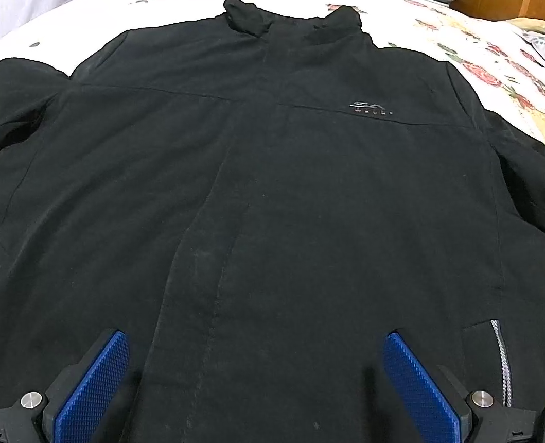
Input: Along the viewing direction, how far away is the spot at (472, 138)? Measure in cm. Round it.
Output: about 23 centimetres
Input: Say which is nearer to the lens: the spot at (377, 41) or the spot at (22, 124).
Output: the spot at (22, 124)
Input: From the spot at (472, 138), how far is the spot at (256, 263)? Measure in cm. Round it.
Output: about 22 centimetres
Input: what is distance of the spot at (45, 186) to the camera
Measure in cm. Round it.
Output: about 19 centimetres
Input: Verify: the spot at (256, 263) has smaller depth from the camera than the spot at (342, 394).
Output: no
